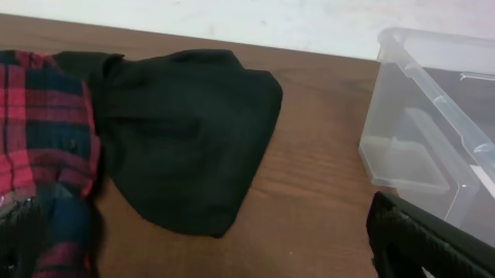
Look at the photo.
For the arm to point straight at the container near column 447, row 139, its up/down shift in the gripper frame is 2.4 in down.
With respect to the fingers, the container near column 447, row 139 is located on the right.
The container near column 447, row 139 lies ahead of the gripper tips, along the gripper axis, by 5.0 in.
